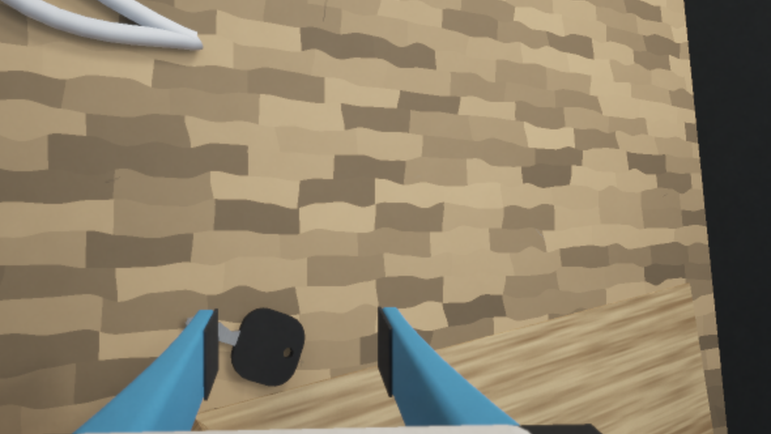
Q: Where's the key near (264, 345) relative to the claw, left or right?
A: Left.
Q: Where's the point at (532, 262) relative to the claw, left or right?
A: Right.
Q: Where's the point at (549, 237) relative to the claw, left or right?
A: Right.
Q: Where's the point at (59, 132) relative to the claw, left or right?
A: Left.
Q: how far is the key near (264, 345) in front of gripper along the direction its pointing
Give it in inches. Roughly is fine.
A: Approximately 2 in.
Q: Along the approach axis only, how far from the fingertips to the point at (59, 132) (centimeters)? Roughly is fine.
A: Approximately 3 cm.
